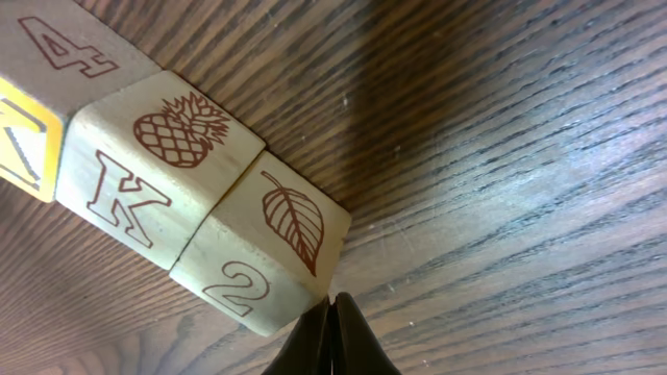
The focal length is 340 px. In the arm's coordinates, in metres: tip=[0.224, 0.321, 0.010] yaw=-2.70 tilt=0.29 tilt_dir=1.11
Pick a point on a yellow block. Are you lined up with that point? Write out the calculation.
Yellow block: pixel (31, 126)
Where the gripper would land: (340, 270)
Error right in the picture ≈ -0.056 m
Error up in the picture ≈ 0.055 m
Picture right, in the arm's axes = (cos(yaw), sin(yaw)) = (cos(-2.70), sin(-2.70)) = (-0.904, -0.427)
Picture up, in the arm's axes = (-sin(yaw), cos(yaw)) = (0.427, -0.904)
Move = error right · picture right + error up · picture up = -0.056 · (-0.904, -0.427) + 0.055 · (0.427, -0.904) = (0.074, -0.026) m
Target = tip + move = (0.224, 0.321) + (0.074, -0.026) = (0.298, 0.295) m
Distance to move = √(0.074² + (-0.026)²) = 0.078 m
Lined up (within 0.02 m)? 0.078 ≥ 0.02, so no
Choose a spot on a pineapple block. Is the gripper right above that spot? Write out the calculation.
Pineapple block: pixel (158, 150)
Where the gripper would land: (340, 270)
Error right in the picture ≈ -0.034 m
Error up in the picture ≈ 0.049 m
Picture right, in the arm's axes = (cos(yaw), sin(yaw)) = (cos(-2.70), sin(-2.70)) = (-0.904, -0.427)
Picture up, in the arm's axes = (-sin(yaw), cos(yaw)) = (0.427, -0.904)
Move = error right · picture right + error up · picture up = -0.034 · (-0.904, -0.427) + 0.049 · (0.427, -0.904) = (0.052, -0.030) m
Target = tip + move = (0.224, 0.321) + (0.052, -0.030) = (0.276, 0.291) m
Distance to move = √(0.052² + (-0.030)²) = 0.060 m
Lined up (within 0.02 m)? 0.060 ≥ 0.02, so no
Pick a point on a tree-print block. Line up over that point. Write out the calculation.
Tree-print block: pixel (255, 265)
Where the gripper would land: (340, 270)
Error right in the picture ≈ -0.014 m
Error up in the picture ≈ 0.027 m
Picture right, in the arm's axes = (cos(yaw), sin(yaw)) = (cos(-2.70), sin(-2.70)) = (-0.904, -0.427)
Picture up, in the arm's axes = (-sin(yaw), cos(yaw)) = (0.427, -0.904)
Move = error right · picture right + error up · picture up = -0.014 · (-0.904, -0.427) + 0.027 · (0.427, -0.904) = (0.024, -0.018) m
Target = tip + move = (0.224, 0.321) + (0.024, -0.018) = (0.248, 0.303) m
Distance to move = √(0.024² + (-0.018)²) = 0.030 m
Lined up to begin with (within 0.02 m)? 0.030 ≥ 0.02, so no
